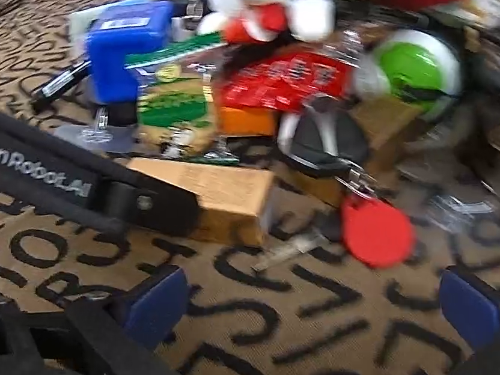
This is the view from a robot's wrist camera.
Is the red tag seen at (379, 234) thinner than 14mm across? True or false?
false
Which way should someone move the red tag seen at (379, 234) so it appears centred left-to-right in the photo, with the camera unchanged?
left
